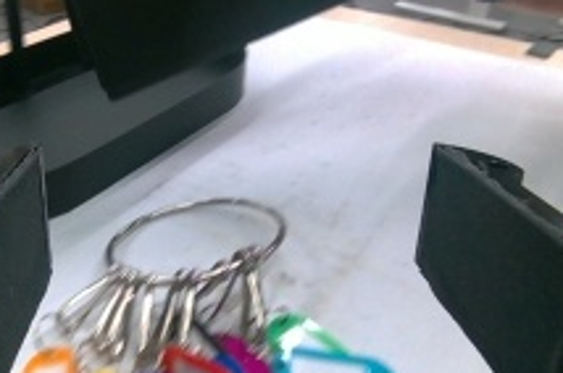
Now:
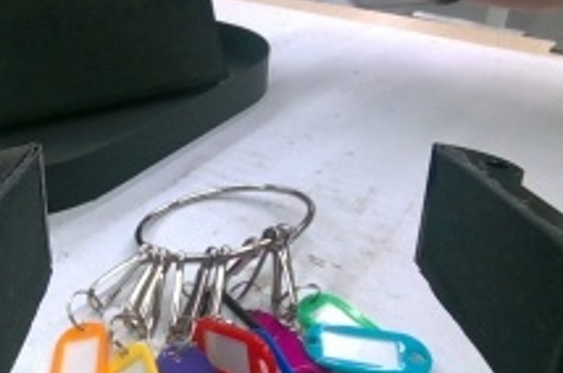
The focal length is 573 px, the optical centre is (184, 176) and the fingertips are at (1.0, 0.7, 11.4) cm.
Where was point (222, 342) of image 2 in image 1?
[189, 371]
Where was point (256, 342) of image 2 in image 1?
out of view
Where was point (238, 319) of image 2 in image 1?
[206, 343]
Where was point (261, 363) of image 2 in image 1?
out of view
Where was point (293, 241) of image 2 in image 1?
[264, 262]
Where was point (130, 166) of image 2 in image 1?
[104, 177]
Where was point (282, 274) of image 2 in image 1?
[252, 298]
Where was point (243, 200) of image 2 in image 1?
[216, 215]
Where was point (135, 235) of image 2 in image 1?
[106, 253]
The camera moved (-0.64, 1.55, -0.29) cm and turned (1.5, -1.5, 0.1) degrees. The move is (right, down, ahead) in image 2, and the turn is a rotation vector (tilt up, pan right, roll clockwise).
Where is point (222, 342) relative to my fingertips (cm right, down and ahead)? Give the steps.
Match in image 1: (189, 371)
Lens distortion: small
With the camera's turn undone = (189, 371) rotated by (-1.5, 1.5, -0.1) degrees = (204, 388)
Parallax in y = 388 - 342 = 46 px
Pixels from centre = 388 - 176 = 212 px
Depth = (focal length · move down - pixels from centre · move ahead) / parallax = (573 · 1.55 - 212 · (-0.29)) / 46 = (888.15 - (-61.48)) / 46 = 949.63 / 46 = 20.6 cm
Right of the camera = (x - centre x) · depth / focal length = (222 - 184) · 20.6 / 573 = 1.4 cm
Down from the camera = (y - centre y) · depth / focal length = (342 - 176) · 20.6 / 573 = 6.0 cm
From the fingertips = (right, down, depth) - fingertips = (1.4, 6.0, 20.6) - (1.0, 0.7, 11.4) = (0.4, 5.3, 9.2) cm
Is that point where the fingertips would close? no
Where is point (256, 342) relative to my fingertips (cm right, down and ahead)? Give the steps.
Match in image 1: out of view, so can't triangulate
Estimated depth ≈ 19.1 cm
Right of the camera = (x - centre x) · depth / focal length = (256 - 184) · 19.1 / 573 = 2.4 cm
Down from the camera = (y - centre y) · depth / focal length = (342 - 176) · 19.1 / 573 = 5.5 cm
From the fingertips = (right, down, depth) - fingertips = (2.4, 5.5, 19.1) - (1.0, 0.7, 11.4) = (1.4, 4.8, 7.7) cm
Is that point where the fingertips would close? no
